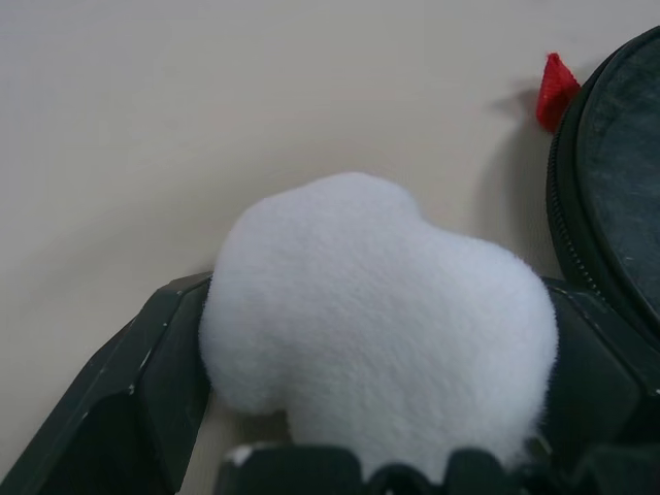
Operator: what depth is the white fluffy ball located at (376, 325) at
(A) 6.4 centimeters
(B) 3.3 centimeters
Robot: (A)
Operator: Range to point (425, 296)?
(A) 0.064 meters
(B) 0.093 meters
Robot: (A)
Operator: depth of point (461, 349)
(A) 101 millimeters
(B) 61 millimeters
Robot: (B)
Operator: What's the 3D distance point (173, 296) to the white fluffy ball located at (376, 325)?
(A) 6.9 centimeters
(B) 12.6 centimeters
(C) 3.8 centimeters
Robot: (C)
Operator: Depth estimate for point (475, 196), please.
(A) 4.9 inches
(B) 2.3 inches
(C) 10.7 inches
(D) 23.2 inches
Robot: (A)
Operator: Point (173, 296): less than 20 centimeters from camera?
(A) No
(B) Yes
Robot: (B)
